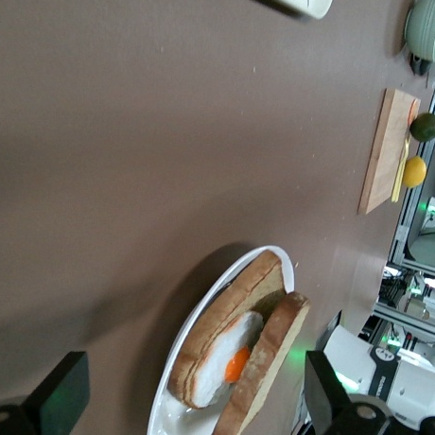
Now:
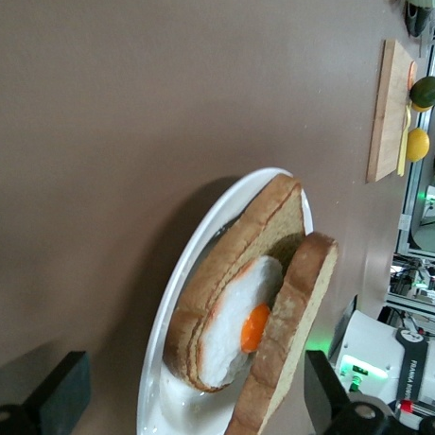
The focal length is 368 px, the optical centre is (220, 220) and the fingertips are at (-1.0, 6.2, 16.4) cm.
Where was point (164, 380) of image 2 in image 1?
[165, 401]
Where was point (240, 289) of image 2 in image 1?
[227, 339]
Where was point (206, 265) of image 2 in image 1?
[203, 320]
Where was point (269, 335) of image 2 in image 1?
[245, 375]
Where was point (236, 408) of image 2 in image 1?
[218, 424]
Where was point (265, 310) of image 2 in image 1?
[245, 353]
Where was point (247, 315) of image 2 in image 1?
[231, 356]
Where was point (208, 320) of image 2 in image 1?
[201, 361]
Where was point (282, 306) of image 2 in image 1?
[257, 355]
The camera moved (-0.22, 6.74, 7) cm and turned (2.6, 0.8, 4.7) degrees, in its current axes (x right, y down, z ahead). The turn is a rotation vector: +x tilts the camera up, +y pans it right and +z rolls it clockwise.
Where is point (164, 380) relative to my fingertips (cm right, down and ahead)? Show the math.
Match in image 1: (165, 401)
Lens distortion: small
Without the rotation = (165, 401) rotated by (-2.6, -0.8, -4.7) degrees = (174, 427)
Disparity in y = 427 - 380 = 47 px
Pixels from centre = 427 - 220 = 207 px
Depth = (focal length * move down - pixels from centre * move ahead) / disparity = (368 * 6.74 - 207 * 7) / 47 = (2480.32 - 1449) / 47 = 1031.32 / 47 = 21.9 cm
Right of the camera = (x - centre x) * depth / focal length = (164 - 220) * 21.9 / 368 = -3.3 cm
Down from the camera = (y - centre y) * depth / focal length = (380 - 220) * 21.9 / 368 = 9.5 cm
From the fingertips = (right, down, depth) - fingertips = (-3.3, 9.5, 21.9) - (-1.0, 6.2, 16.4) = (-2.3, 3.3, 5.5) cm
Between the fingers? no
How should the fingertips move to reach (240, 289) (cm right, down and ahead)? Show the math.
Match in image 1: (227, 339)
Lens distortion: small
Without the rotation = (227, 339) rotated by (-2.6, -0.8, -4.7) degrees = (233, 357)
Disparity in y = 357 - 289 = 68 px
Pixels from centre = 357 - 220 = 137 px
Depth = (focal length * move down - pixels from centre * move ahead) / disparity = (368 * 6.74 - 137 * 7) / 68 = (2480.32 - 959) / 68 = 1521.32 / 68 = 22.4 cm
Right of the camera = (x - centre x) * depth / focal length = (240 - 220) * 22.4 / 368 = 1.2 cm
Down from the camera = (y - centre y) * depth / focal length = (289 - 220) * 22.4 / 368 = 4.2 cm
From the fingertips = (right, down, depth) - fingertips = (1.2, 4.2, 22.4) - (-1.0, 6.2, 16.4) = (2.2, -2.0, 6.0) cm
Between the fingers? no
